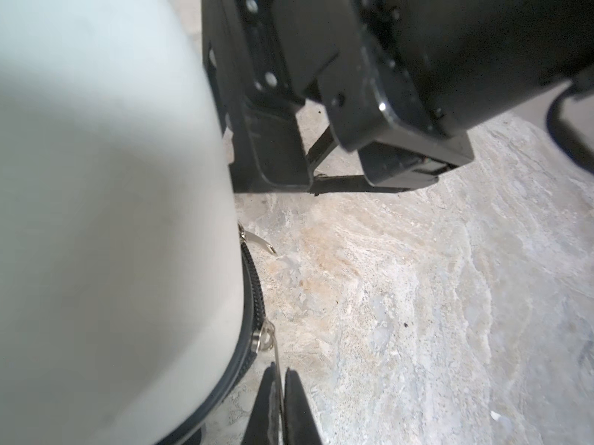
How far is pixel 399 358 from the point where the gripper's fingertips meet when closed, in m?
0.153

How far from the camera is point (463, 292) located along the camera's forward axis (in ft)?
0.806

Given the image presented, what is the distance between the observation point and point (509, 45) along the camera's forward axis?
0.233ft

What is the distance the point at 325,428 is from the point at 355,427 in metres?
0.022

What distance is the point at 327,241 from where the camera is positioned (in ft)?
0.826

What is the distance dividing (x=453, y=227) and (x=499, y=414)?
159mm

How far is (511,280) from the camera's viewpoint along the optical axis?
10.26 inches

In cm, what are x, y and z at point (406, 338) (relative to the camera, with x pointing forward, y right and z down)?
(21.4, 9.1, 9.2)

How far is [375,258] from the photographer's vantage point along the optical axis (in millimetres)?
250

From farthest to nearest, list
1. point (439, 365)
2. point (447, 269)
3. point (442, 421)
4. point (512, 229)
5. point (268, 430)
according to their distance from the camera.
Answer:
point (512, 229), point (447, 269), point (439, 365), point (442, 421), point (268, 430)

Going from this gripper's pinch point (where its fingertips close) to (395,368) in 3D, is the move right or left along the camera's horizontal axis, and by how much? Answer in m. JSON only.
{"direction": "right", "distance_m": 0.086}

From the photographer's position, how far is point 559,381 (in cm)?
21.5

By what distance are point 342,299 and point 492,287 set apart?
150mm

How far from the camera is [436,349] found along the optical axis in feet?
0.700

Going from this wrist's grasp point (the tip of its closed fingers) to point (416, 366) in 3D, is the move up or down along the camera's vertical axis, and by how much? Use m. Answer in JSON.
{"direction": "down", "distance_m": 0.053}

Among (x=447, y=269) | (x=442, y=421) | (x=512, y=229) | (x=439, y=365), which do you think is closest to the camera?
(x=442, y=421)

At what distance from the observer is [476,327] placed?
229 millimetres

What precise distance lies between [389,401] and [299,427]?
16.3 centimetres

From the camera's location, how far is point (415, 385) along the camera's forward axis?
196 millimetres

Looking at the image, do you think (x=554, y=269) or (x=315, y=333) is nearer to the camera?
(x=315, y=333)

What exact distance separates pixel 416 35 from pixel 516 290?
27.4 centimetres

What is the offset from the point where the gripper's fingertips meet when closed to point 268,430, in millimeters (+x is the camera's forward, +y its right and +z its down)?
(-31, 1, -6)

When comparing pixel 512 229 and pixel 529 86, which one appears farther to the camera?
pixel 512 229

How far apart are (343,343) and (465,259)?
15.6 centimetres

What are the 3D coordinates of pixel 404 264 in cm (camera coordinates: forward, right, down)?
(25.1, 10.3, 4.0)

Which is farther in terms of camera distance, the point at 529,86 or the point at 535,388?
the point at 535,388

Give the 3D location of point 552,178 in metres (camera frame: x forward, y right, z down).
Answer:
(0.352, 0.325, -0.052)
